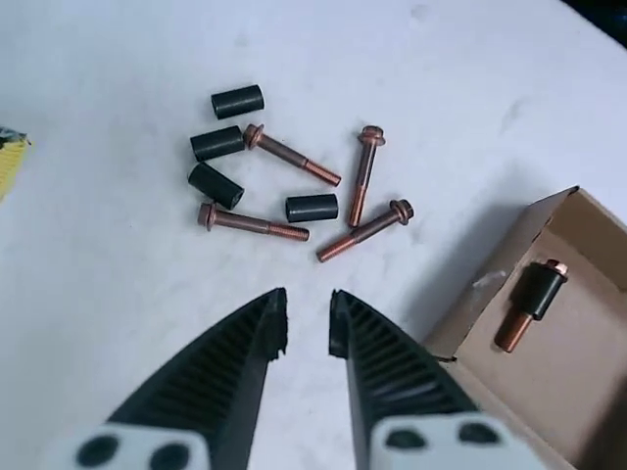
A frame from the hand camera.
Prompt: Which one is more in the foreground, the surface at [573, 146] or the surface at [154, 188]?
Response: The nearer one is the surface at [154, 188].

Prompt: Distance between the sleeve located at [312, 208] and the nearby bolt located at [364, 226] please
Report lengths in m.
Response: Somewhere around 0.040 metres.

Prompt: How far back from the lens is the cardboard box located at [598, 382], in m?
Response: About 0.316 metres from the camera.

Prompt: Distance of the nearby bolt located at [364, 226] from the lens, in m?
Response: That's 0.309 metres.

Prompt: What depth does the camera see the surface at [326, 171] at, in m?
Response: Approximately 0.313 metres.

